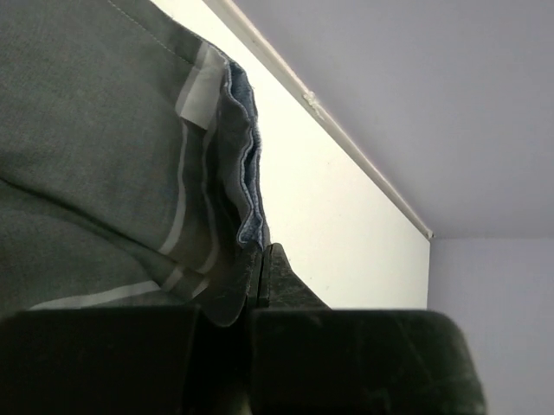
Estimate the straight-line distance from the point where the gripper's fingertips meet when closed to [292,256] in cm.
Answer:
20.1

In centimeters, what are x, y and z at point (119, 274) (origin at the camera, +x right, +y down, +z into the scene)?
(-8.8, 3.4, 18.5)

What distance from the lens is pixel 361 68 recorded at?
36.5 centimetres

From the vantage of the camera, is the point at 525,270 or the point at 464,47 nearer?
the point at 464,47

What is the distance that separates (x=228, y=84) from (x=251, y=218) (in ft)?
0.35

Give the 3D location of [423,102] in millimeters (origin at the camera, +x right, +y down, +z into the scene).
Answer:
(169, -129, 395)

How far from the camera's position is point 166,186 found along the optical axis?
0.21 m

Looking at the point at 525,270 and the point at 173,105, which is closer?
the point at 173,105

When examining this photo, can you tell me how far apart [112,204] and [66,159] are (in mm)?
31

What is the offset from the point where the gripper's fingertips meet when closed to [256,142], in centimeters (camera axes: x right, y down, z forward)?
(-0.7, -5.6, 4.3)

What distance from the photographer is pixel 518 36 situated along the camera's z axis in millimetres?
296

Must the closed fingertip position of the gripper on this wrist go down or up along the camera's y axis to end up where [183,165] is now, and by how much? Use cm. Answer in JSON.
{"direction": "up", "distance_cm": 4.8}

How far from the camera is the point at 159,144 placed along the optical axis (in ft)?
0.70

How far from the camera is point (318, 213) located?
0.39m

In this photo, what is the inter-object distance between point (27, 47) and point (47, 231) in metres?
0.09

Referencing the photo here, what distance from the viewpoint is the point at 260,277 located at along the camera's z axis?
0.10 metres

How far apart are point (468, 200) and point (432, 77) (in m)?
0.32

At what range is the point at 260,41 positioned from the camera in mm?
338

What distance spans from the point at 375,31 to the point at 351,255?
265mm

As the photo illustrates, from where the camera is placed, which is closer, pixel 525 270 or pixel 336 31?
pixel 336 31

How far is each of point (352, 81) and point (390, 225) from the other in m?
0.27

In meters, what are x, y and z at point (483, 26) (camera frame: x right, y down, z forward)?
(0.179, -0.163, 0.294)

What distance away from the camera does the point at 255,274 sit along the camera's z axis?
104 millimetres

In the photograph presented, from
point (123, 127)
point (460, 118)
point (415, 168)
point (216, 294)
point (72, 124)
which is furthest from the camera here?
point (415, 168)

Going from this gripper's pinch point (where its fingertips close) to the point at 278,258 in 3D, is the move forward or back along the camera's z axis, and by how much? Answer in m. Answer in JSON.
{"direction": "back", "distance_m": 0.030}

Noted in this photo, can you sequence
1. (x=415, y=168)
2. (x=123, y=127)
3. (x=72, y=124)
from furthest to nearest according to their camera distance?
(x=415, y=168), (x=123, y=127), (x=72, y=124)

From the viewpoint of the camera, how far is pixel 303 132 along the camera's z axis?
0.38 metres
